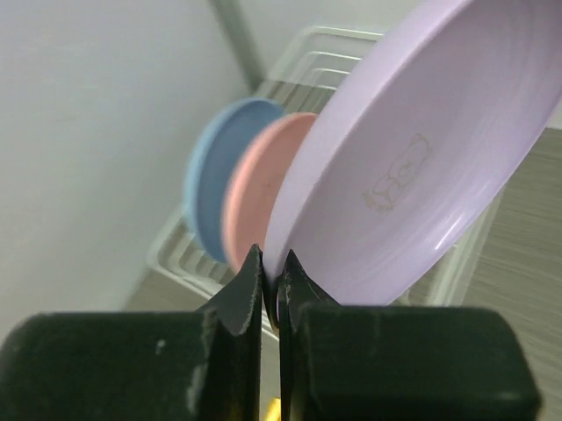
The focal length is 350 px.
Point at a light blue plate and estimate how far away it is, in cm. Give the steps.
Pixel: (229, 133)
Opposite edges: (196, 238), (252, 98)
Apparent size = √((252 - 196)² + (238 - 98)²) = 151 px
True size ≈ 15.6 cm
Distance from the camera = focal length × true size / apparent size = 350 × 15.6 / 151 = 36.2 cm
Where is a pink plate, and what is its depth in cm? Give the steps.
Pixel: (258, 175)
Opposite edges: (227, 259), (286, 116)
Apparent size = √((286 - 227)² + (259 - 116)²) = 155 px
True size ≈ 14.6 cm
Distance from the camera = focal length × true size / apparent size = 350 × 14.6 / 155 = 33.0 cm
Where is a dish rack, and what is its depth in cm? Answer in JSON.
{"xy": [319, 59], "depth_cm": 54.0}
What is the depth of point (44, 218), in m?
0.39
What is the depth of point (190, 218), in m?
0.34
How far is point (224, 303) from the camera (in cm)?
8.4
